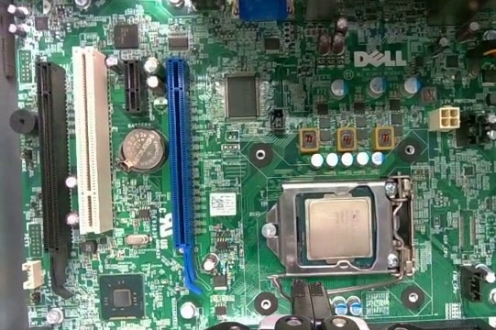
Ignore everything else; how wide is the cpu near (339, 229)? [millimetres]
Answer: approximately 32 millimetres
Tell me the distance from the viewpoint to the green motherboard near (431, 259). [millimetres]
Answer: approximately 185 millimetres
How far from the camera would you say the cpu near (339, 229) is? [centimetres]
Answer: approximately 17.8 centimetres
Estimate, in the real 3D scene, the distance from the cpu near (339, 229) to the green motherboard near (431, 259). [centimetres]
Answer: approximately 5.1 centimetres
